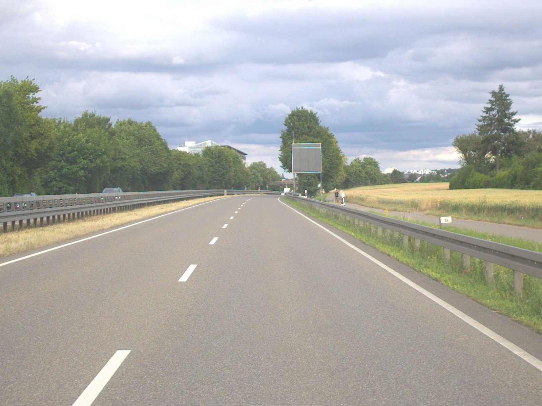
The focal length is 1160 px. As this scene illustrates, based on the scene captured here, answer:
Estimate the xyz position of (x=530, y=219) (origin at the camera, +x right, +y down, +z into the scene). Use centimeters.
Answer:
(1154, 75, 5158)

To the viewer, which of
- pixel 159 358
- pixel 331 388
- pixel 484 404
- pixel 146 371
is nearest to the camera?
pixel 484 404

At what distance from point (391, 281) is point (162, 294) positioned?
13.1 feet

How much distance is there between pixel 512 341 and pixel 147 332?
3.75m

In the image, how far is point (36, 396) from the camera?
845 cm

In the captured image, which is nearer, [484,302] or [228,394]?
[228,394]

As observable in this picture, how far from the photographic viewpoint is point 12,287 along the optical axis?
17248 mm

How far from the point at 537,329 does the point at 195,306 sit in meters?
4.52

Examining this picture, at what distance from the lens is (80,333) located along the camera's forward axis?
1201cm

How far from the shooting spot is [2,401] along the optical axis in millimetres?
8185

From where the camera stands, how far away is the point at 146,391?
8.62 metres

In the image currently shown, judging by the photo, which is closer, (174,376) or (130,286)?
(174,376)

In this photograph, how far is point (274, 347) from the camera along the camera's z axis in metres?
10.9

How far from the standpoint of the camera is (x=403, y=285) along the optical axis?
17926 mm

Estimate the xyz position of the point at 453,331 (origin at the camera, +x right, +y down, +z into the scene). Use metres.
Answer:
(1.92, 1.34, 12.20)

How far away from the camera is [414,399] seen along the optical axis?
8425mm

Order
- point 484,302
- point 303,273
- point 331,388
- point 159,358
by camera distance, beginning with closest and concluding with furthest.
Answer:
1. point 331,388
2. point 159,358
3. point 484,302
4. point 303,273

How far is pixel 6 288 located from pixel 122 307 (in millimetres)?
3121

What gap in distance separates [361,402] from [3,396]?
8.45ft

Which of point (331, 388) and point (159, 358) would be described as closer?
point (331, 388)

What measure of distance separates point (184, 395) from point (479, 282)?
10.1 m

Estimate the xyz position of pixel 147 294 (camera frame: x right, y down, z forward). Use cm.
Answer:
(-174, 127, 1634)

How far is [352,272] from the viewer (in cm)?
2037
